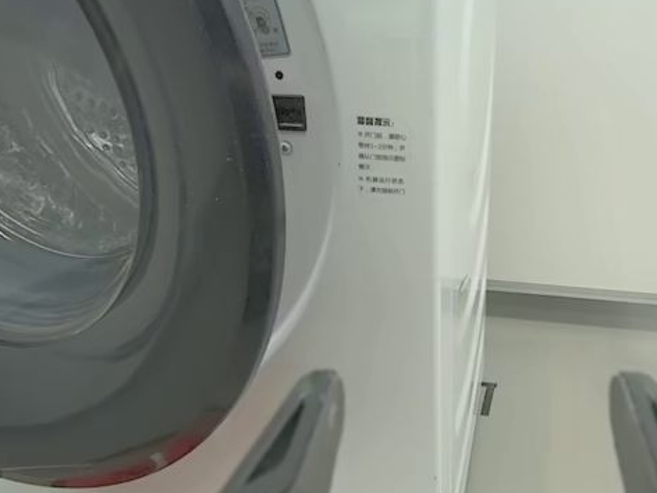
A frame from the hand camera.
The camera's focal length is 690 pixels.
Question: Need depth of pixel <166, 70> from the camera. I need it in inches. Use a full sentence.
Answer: The camera is separated from pixel <166, 70> by 12.3 in.

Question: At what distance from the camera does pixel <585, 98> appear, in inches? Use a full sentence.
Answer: From the viewpoint of this photo, pixel <585, 98> is 32.8 in away.

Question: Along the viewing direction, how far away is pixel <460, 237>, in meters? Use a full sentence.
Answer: Along the camera's viewing axis, pixel <460, 237> is 0.452 m out.

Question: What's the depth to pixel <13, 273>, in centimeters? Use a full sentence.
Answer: The depth of pixel <13, 273> is 50.7 cm.

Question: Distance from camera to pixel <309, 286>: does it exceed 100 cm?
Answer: No

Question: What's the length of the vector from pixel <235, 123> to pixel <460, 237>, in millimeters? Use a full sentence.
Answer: In the real scene, pixel <235, 123> and pixel <460, 237> are separated by 202 mm, point to point.

